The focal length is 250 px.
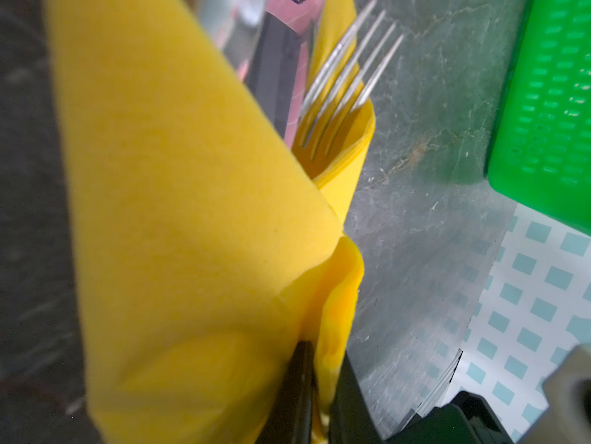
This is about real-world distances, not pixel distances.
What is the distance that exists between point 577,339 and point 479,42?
1.758 ft

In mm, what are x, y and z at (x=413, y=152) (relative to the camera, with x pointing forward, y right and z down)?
(121, 61, -34)

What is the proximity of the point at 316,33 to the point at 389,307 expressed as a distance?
156 millimetres

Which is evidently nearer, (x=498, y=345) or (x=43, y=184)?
(x=43, y=184)

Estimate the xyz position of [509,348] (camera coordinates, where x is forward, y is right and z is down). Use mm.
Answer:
(455, 424, 234)

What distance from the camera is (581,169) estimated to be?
144 millimetres

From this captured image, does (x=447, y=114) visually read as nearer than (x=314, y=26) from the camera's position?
No

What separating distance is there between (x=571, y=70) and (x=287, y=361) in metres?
0.22

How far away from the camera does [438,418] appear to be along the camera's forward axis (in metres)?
0.12

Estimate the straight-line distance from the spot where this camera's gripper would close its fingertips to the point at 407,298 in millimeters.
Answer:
119

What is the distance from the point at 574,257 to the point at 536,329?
5.48 inches

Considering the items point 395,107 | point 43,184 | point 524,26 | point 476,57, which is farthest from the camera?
point 524,26

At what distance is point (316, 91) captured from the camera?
0.232 feet

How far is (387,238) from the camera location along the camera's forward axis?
0.440 ft

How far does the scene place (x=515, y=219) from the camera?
1.416 ft

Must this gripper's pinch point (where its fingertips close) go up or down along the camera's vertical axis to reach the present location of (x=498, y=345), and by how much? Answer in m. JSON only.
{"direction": "down", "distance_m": 0.186}

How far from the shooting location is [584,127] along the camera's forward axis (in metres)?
0.14

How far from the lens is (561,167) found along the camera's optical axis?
0.501 feet

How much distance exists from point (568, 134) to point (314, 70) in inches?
7.54

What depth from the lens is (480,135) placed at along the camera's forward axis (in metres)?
0.17

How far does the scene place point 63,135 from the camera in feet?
0.15

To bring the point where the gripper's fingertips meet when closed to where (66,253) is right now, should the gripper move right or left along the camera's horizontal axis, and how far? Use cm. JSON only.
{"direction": "left", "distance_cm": 5.3}

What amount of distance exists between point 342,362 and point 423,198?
0.11 m

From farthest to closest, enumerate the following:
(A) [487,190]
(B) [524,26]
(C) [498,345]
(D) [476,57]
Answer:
(C) [498,345]
(A) [487,190]
(B) [524,26]
(D) [476,57]

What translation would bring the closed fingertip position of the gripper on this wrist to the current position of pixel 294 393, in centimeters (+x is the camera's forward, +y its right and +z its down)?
(-2.6, -0.9, -0.5)

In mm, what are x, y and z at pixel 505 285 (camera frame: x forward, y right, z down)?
(451, 415, 116)
